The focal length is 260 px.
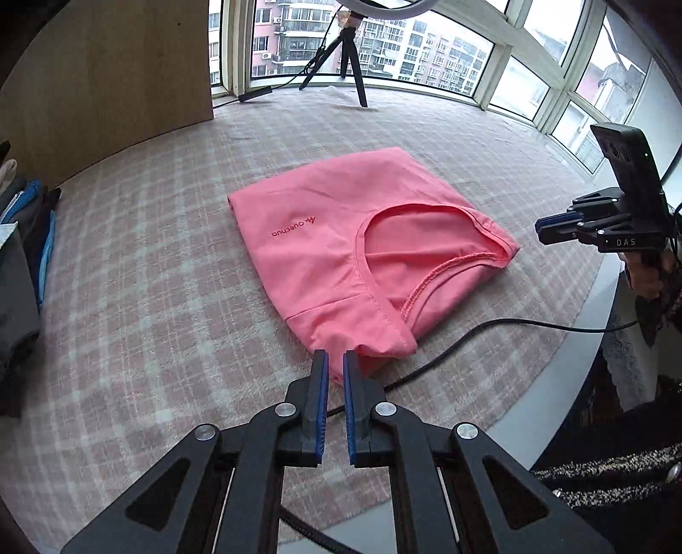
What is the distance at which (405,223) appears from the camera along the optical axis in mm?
262

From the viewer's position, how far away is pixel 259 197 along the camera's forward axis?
0.824 feet

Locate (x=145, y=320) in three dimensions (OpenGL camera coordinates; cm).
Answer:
(-16.8, -2.9, -18.3)

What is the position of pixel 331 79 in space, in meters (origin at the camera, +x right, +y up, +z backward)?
(-0.015, 0.532, -0.513)

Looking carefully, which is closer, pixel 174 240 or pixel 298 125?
pixel 174 240

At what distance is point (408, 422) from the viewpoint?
7.4 cm

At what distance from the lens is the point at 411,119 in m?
0.474

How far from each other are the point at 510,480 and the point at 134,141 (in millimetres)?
576

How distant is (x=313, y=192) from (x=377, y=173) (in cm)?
9.5

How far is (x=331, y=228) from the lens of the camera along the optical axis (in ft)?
0.797

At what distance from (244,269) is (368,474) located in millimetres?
198

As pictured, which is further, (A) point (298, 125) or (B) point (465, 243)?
(A) point (298, 125)

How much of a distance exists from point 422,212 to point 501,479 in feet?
0.879

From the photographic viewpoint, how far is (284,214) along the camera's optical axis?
241 mm

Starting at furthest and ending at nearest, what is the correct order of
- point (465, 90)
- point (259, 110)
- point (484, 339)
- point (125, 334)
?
point (465, 90)
point (259, 110)
point (484, 339)
point (125, 334)

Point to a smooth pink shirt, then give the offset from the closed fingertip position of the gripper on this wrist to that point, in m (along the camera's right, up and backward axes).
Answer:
(341, 238), offset (0.004, 0.080, -0.106)

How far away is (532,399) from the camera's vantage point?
0.198 m

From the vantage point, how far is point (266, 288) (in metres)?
0.201
